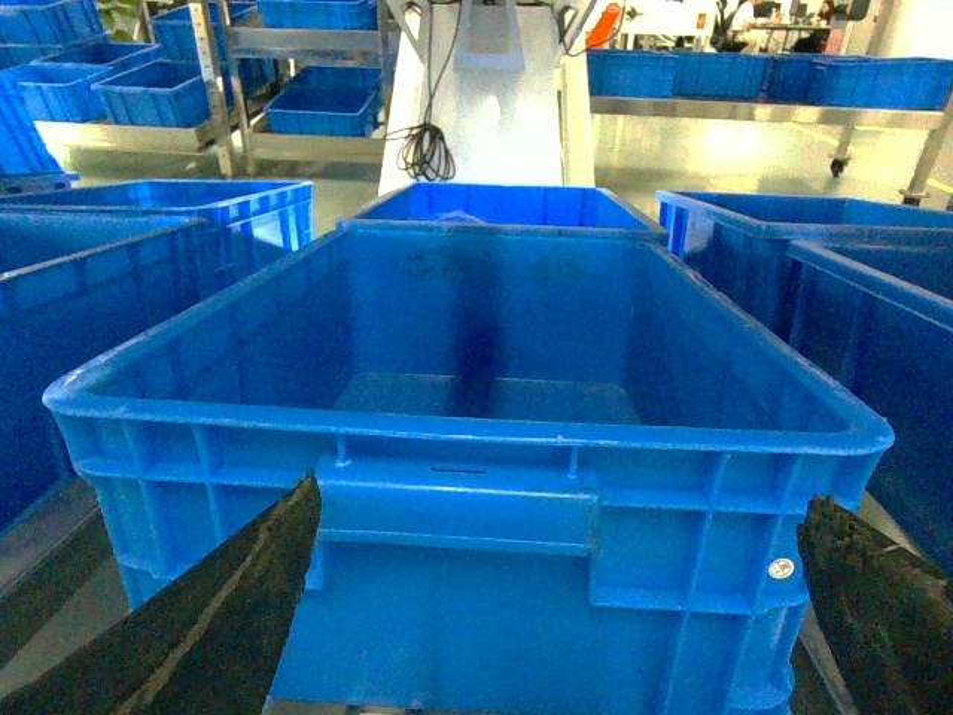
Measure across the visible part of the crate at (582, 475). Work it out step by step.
True span ≈ 29.6 cm
Edge pixels: (69, 446), (863, 491)
Span in pixels = √((863 − 69)² + (491 − 446)²) = 795 px
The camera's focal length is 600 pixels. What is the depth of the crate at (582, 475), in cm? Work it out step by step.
Distance from the camera = focal length × true span ÷ span in pixels = 600 × 29.6 ÷ 795 = 22.3 cm
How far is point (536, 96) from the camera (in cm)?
126.5
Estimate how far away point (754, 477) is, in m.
0.213
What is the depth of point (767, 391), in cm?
30.0
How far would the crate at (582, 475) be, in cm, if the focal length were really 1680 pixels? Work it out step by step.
Distance from the camera = focal length × true span ÷ span in pixels = 1680 × 29.6 ÷ 795 = 62.6 cm
